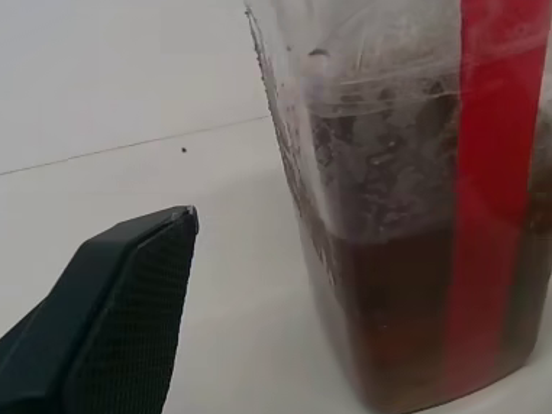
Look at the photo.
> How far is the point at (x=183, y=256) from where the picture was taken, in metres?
Approximately 0.098 metres
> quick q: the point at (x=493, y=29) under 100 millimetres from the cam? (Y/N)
Y
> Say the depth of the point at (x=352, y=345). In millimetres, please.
Approximately 109 millimetres
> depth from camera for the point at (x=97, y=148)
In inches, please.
Approximately 8.8 inches
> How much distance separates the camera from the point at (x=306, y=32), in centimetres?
Approximately 7.2 centimetres
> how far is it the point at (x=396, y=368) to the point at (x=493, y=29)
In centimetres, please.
Approximately 6.8 centimetres
